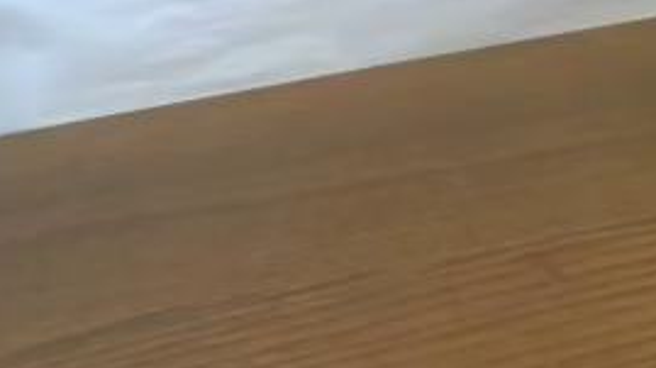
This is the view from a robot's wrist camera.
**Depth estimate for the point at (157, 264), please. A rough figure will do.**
About 0.43 m

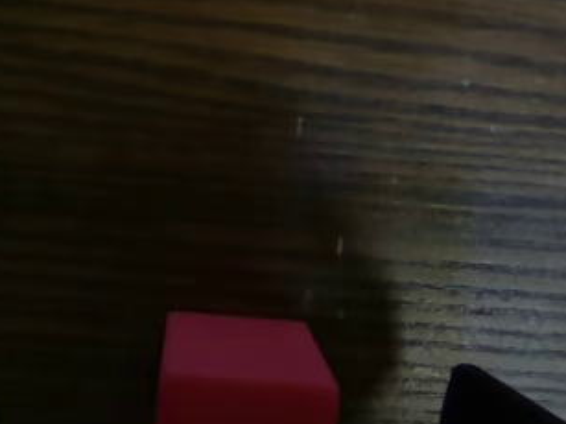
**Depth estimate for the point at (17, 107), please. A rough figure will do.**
About 0.10 m

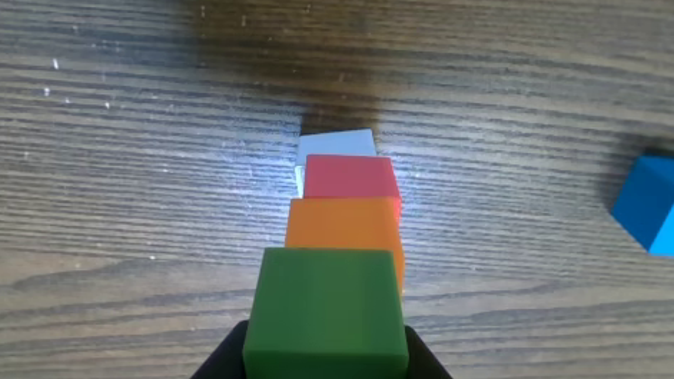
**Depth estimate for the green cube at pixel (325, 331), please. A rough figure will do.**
About 0.08 m

